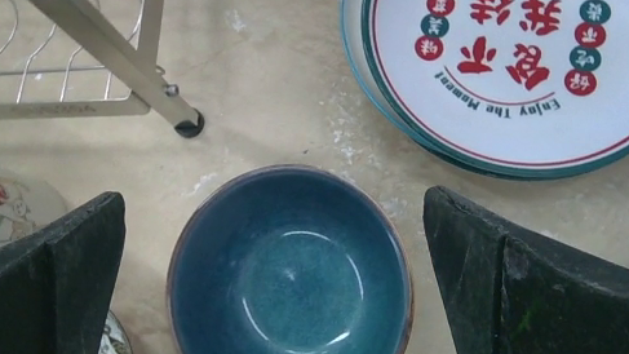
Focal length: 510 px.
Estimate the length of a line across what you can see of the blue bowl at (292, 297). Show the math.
True size ~ 13.5 cm
Edges: (174, 337), (405, 260)
Apparent size = sqrt((405 - 174)**2 + (337 - 260)**2) = 243 px
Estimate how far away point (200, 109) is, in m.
0.40
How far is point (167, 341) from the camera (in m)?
0.35
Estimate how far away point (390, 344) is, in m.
0.27
